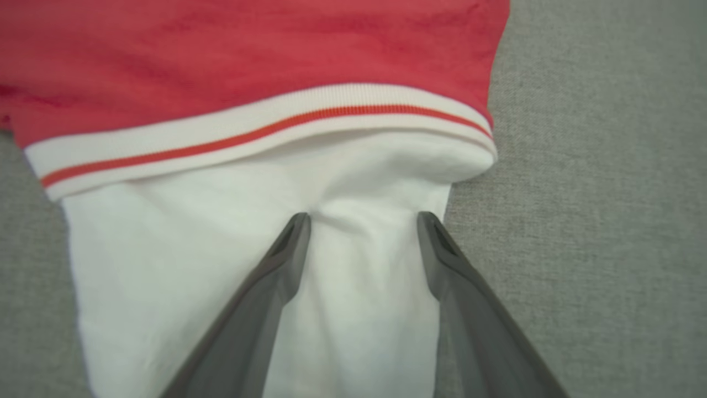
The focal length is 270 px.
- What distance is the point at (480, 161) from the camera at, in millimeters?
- Its depth is about 91 mm.
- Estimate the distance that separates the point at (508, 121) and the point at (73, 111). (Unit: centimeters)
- About 16.0 cm.
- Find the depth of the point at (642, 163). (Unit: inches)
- Maybe 4.2 in.
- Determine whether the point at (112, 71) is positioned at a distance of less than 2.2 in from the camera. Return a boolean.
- false
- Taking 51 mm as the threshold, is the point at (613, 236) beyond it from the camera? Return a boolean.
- true
